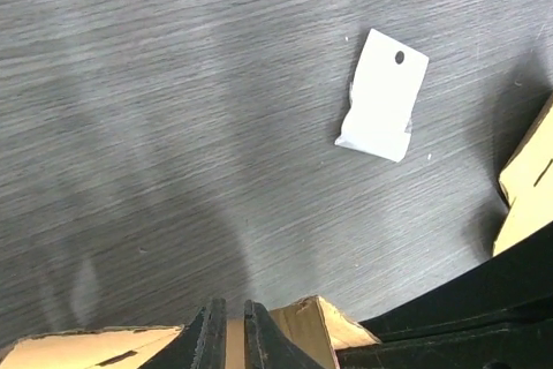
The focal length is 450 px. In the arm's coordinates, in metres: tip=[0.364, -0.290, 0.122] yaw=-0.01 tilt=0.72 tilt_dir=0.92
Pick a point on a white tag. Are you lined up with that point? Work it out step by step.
White tag: at (389, 69)
Going straight down, the gripper lands at: (142, 233)
Offset right in the picture ≈ 0.153 m
Offset up in the picture ≈ 0.085 m
Picture right, in the arm's axes = (cos(yaw), sin(yaw)) = (cos(-0.01), sin(-0.01)) = (1.000, -0.010)
Picture up, in the arm's axes = (-sin(yaw), cos(yaw)) = (0.010, 1.000)
Move = offset right · picture right + offset up · picture up = 0.153 · (1.000, -0.010) + 0.085 · (0.010, 1.000) = (0.154, 0.083) m
New position = tip + move = (0.364, -0.290) + (0.154, 0.083) = (0.518, -0.207) m
Distance to move = √(0.154² + 0.083²) = 0.175 m
Lined up (within 0.02 m)? 0.175 ≥ 0.02, so no
